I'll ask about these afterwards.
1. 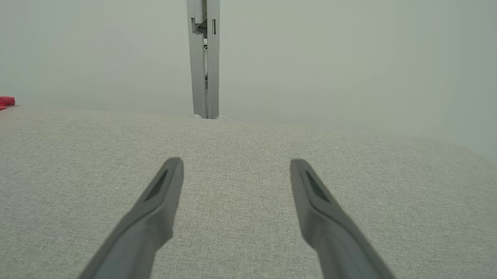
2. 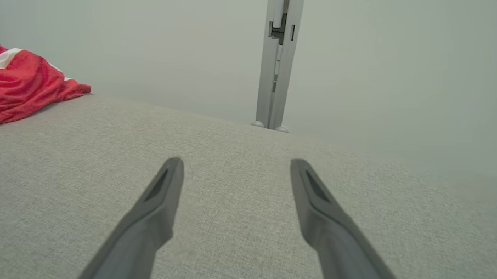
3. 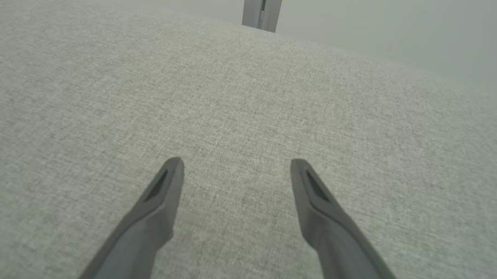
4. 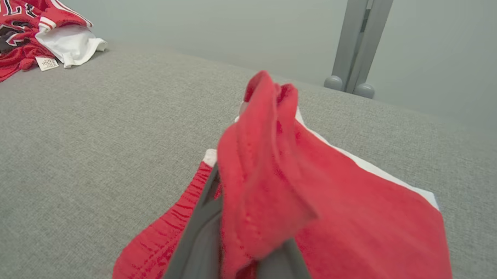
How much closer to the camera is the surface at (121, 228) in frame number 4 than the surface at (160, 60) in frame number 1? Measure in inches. 20.7
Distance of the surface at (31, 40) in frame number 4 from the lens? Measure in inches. 15.8
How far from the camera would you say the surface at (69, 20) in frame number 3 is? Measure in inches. 8.9
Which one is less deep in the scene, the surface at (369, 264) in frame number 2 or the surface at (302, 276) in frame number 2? surface at (369, 264) in frame number 2
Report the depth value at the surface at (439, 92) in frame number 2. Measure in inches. 24.5
